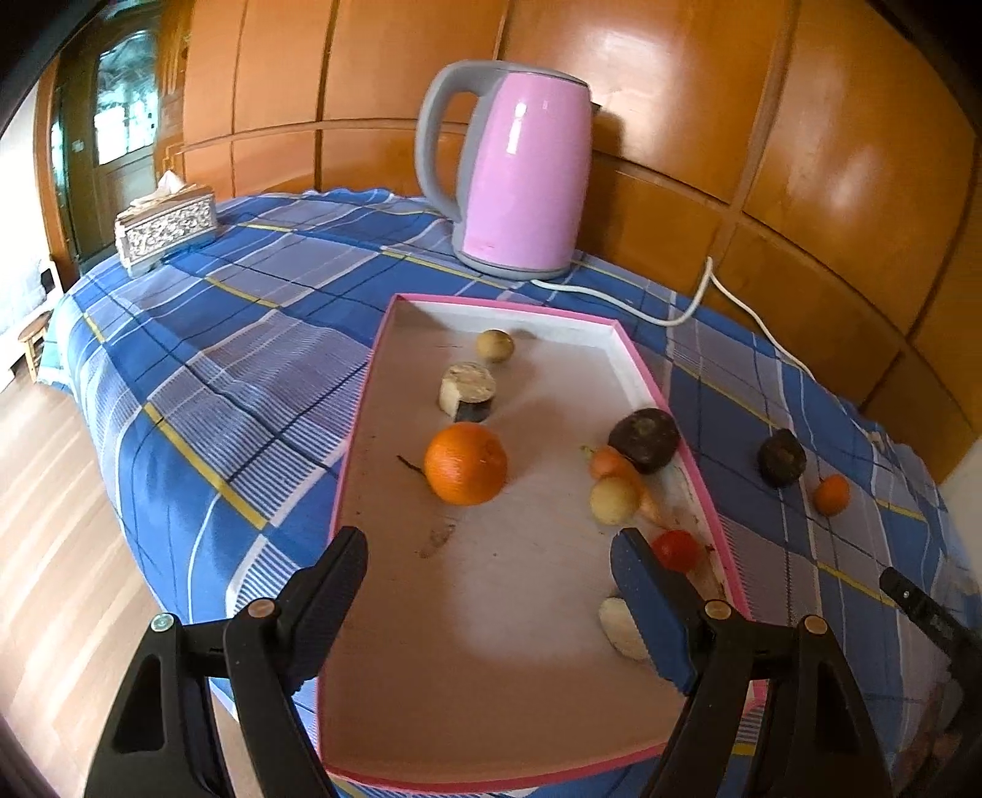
Operator: From the camera's view, a person staring at the red tomato located at column 676, row 550 hears 'look at the small orange located at column 465, row 464'. Which way do they turn, left or right?
Robot: left
Operator: If a second camera were placed far out along the first camera's view direction, facing back at it, which object would it see as more distant, the small orange located at column 465, row 464 or the pink kettle?
Robot: the small orange
Operator: Relative to the pink kettle, does the small orange located at column 465, row 464 belong to the foreground or the background of the shot?
Robot: the foreground
Operator: Would the red tomato located at column 676, row 550 sit on the left once the photo is rotated through 180 degrees?
Robot: yes
